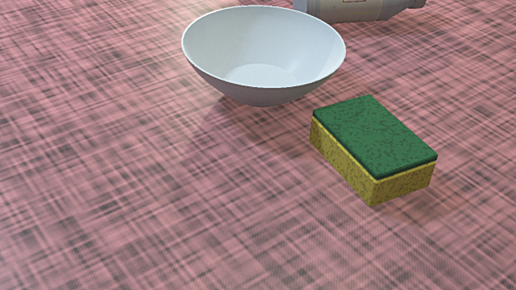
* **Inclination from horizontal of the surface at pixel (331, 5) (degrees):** 76
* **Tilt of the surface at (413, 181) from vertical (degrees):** 0
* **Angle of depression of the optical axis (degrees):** 39
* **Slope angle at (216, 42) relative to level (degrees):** 48
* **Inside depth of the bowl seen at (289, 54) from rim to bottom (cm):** 4.3
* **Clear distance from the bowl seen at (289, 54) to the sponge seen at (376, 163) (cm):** 1.7
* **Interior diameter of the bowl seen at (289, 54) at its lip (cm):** 14.0
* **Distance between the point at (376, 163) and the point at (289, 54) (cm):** 18.2
